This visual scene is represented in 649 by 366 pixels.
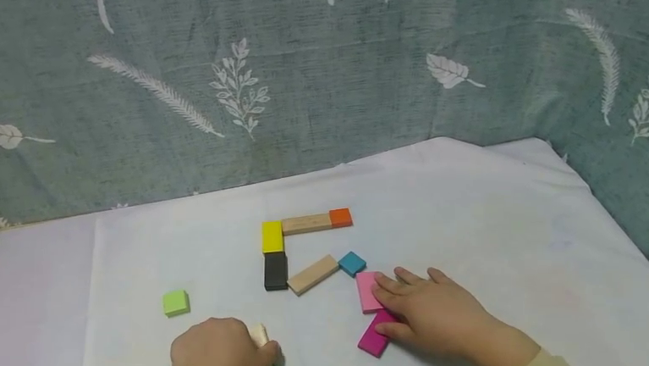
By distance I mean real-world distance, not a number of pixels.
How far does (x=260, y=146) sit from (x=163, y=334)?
32.9 cm

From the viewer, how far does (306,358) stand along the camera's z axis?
0.48 m

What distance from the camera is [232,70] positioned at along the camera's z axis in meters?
0.56

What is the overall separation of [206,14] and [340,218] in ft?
1.12

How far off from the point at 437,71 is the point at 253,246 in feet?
1.27

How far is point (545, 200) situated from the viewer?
630mm

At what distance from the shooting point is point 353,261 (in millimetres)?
568

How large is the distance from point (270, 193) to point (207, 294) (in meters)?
0.20

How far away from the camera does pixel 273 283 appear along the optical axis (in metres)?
0.55

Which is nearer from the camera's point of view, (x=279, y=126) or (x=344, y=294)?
(x=344, y=294)

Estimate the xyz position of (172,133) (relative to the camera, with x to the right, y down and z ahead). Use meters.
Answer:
(-0.219, -0.078, 0.601)

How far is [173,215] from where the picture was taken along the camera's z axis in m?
0.64

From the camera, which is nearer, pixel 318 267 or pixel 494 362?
pixel 494 362

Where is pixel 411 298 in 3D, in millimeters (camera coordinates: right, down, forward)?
(99, 148, 458)

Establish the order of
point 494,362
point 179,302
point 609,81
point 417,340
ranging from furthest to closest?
point 609,81
point 179,302
point 417,340
point 494,362

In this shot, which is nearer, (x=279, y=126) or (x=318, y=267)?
(x=318, y=267)

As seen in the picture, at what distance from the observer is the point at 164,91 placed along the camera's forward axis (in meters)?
0.56

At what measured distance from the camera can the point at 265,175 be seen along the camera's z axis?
2.240 feet

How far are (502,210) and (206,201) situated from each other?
461 millimetres

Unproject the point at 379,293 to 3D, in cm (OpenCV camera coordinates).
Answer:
(7.0, 15.8, 51.3)

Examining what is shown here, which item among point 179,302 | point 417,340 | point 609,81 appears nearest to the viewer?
point 417,340

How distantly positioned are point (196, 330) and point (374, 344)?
0.21 meters

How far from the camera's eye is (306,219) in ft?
2.04
